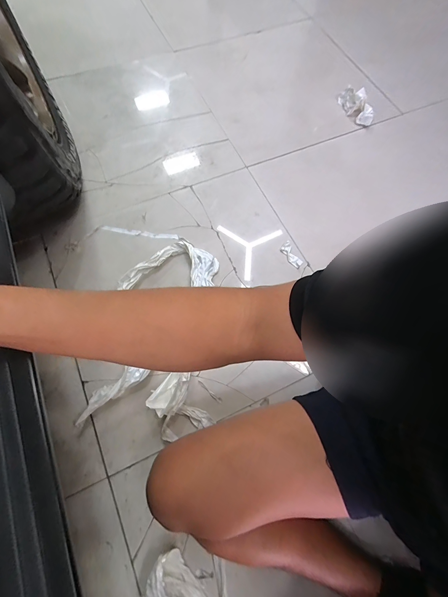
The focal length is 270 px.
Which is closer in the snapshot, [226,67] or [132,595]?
[132,595]

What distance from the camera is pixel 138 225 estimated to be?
0.726 metres

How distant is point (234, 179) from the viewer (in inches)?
30.55

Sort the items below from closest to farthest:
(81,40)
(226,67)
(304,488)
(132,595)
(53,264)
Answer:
(304,488) < (132,595) < (53,264) < (226,67) < (81,40)

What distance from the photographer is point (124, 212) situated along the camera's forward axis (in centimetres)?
73.9

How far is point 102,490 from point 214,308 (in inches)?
19.44

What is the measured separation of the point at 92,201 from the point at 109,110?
35.8 centimetres

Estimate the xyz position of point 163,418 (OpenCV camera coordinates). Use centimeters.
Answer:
(-12.5, 24.9, 55.7)

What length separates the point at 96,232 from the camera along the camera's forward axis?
711 mm

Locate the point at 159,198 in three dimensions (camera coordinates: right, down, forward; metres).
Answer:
(-0.181, -0.282, 0.761)

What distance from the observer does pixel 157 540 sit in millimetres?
503

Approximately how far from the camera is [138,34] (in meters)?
1.052

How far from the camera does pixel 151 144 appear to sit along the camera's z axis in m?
0.808

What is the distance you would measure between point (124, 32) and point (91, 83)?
15.33 inches

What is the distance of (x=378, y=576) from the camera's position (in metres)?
0.446

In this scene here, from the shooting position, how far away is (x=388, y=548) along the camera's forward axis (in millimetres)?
497

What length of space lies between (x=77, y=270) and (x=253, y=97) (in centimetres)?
90.9

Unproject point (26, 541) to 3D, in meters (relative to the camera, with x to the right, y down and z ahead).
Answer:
(-0.139, 0.171, 0.189)

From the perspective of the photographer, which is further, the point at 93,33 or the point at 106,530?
the point at 93,33

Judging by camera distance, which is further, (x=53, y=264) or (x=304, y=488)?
(x=53, y=264)

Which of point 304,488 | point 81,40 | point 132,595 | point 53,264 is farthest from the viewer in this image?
point 81,40

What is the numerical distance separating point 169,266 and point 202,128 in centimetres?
47.9

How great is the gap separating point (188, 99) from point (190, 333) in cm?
91.6
